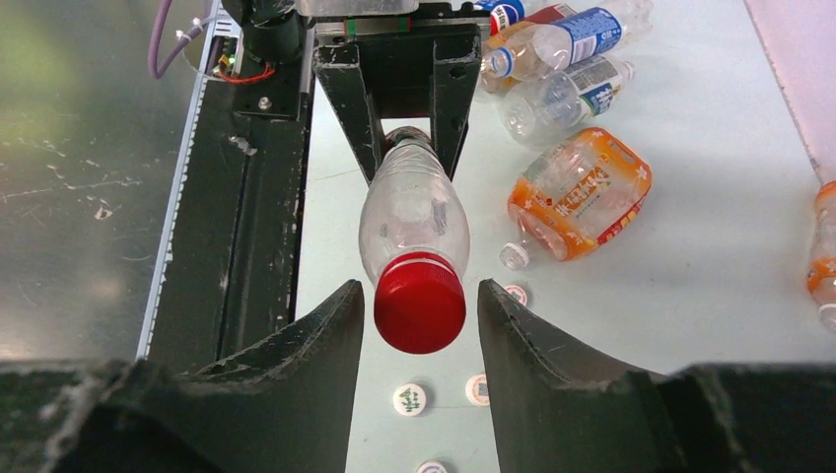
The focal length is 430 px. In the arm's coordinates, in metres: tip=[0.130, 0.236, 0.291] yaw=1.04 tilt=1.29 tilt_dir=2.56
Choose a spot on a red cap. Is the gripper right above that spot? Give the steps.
Red cap: at (419, 295)
Where the gripper would land: (419, 288)
Gap right in the image ~ -0.002 m
Gap up in the image ~ -0.007 m
Image right, in the arm's axes = (cos(yaw), sin(yaw)) = (cos(1.04), sin(1.04)) = (0.506, 0.862)
Image up, in the arm's axes = (-sin(yaw), cos(yaw)) = (-0.862, 0.506)
Move = gap right * image right + gap up * image up = -0.002 * (0.506, 0.862) + (-0.007) * (-0.862, 0.506) = (0.005, -0.005) m
Target = tip + move = (0.130, 0.236) + (0.005, -0.005) = (0.135, 0.231) m
Length of the move = sqrt(0.005**2 + (-0.005)**2) = 0.007 m
Lined up (within 0.02 m)? 0.007 < 0.02, so yes
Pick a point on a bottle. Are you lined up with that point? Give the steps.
Bottle: at (413, 221)
Where the gripper would land: (419, 288)
Gap right in the image ~ -0.002 m
Gap up in the image ~ 0.025 m
Image right, in the arm's axes = (cos(yaw), sin(yaw)) = (cos(1.04), sin(1.04)) = (0.506, 0.862)
Image up, in the arm's axes = (-sin(yaw), cos(yaw)) = (-0.862, 0.506)
Move = gap right * image right + gap up * image up = -0.002 * (0.506, 0.862) + 0.025 * (-0.862, 0.506) = (-0.023, 0.011) m
Target = tip + move = (0.130, 0.236) + (-0.023, 0.011) = (0.107, 0.247) m
Length of the move = sqrt((-0.023)**2 + 0.011**2) = 0.025 m
Lined up (within 0.02 m)? 0.025 >= 0.02, so no
